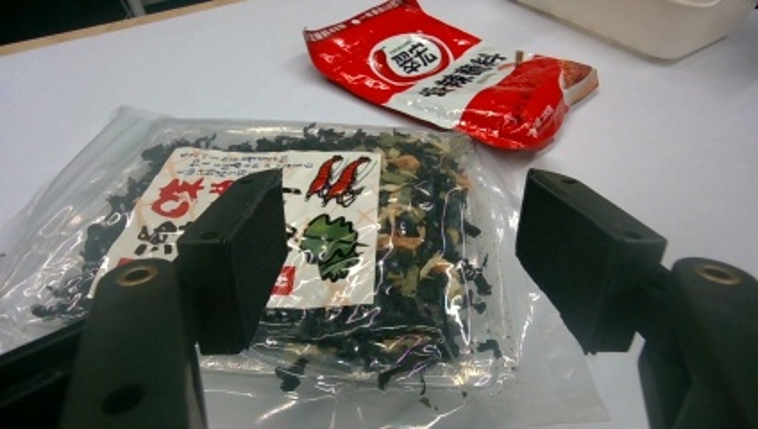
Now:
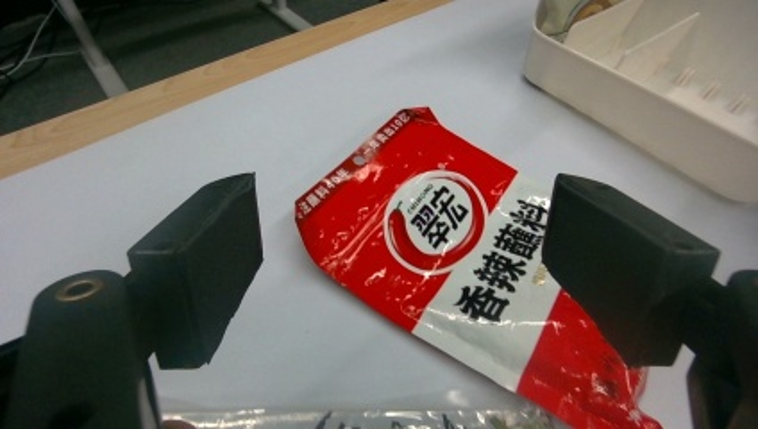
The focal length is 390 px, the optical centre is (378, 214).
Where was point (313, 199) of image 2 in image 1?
[318, 35]
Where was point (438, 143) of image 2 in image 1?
[419, 20]
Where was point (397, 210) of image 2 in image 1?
[381, 50]
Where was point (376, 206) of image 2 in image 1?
[365, 46]
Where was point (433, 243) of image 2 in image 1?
[407, 71]
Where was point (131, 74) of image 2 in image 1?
hidden
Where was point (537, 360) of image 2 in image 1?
[469, 111]
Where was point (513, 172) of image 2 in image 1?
[478, 40]
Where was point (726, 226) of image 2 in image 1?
[650, 73]
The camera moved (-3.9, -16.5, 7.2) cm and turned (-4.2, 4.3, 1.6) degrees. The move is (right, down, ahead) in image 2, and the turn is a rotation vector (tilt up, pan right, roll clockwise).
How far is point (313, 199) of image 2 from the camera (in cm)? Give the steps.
Same point in image 1: (318, 35)
Lens distortion: small
With the camera's turn undone = (318, 35) rotated by (4.2, -4.3, -1.6) degrees = (279, -2)
Parallax in y = -2 - 199 = -201 px
Pixels from centre = -2 - 214 = -216 px
Depth = (focal length × move down - pixels from centre × move ahead) / parallax = (390 × (-16.5) - (-216) × 7.2) / (-201) = (-6435 - (-1555.2)) / (-201) = -4879.8 / (-201) = 24.3 cm
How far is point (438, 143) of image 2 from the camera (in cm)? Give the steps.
Same point in image 1: (419, 20)
Lens distortion: small
With the camera's turn undone = (419, 20) rotated by (4.2, -4.3, -1.6) degrees = (385, -17)
Parallax in y = -17 - 143 = -160 px
Pixels from centre = -17 - 214 = -231 px
Depth = (focal length × move down - pixels from centre × move ahead) / parallax = (390 × (-16.5) - (-231) × 7.2) / (-160) = (-6435 - (-1663.2)) / (-160) = -4771.8 / (-160) = 29.8 cm
